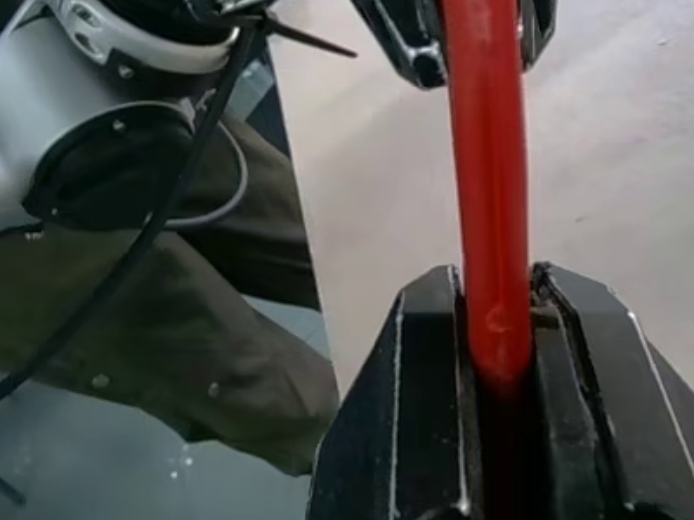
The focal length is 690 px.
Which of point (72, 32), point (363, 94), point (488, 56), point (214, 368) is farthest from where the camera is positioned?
point (214, 368)

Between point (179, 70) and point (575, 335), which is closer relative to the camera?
point (575, 335)

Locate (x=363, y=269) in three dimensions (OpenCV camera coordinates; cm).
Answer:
(0.9, 0.4, 33.7)

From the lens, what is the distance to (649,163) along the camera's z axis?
0.871ft

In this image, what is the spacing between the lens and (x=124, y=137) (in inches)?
10.14

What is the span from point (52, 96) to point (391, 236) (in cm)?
16.0

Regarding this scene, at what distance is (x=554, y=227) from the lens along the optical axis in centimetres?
27.8

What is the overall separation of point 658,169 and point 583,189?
1.23 inches

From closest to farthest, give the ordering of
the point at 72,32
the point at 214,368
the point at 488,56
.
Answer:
the point at 488,56
the point at 72,32
the point at 214,368

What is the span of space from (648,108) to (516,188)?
251mm

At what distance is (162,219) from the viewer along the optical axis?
288 mm

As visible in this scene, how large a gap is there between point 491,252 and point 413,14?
0.101ft

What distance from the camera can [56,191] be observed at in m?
0.261

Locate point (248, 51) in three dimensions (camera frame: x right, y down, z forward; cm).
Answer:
(-3.6, -7.7, 25.5)

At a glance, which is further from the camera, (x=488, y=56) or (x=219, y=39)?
(x=219, y=39)

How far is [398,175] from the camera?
35.9 cm

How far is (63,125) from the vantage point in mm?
248

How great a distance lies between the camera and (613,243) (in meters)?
0.257

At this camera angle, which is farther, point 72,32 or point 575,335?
point 72,32

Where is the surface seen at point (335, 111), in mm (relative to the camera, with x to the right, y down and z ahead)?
(-6, -93, 429)

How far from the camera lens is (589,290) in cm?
7.8

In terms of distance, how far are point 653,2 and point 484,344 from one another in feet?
1.003
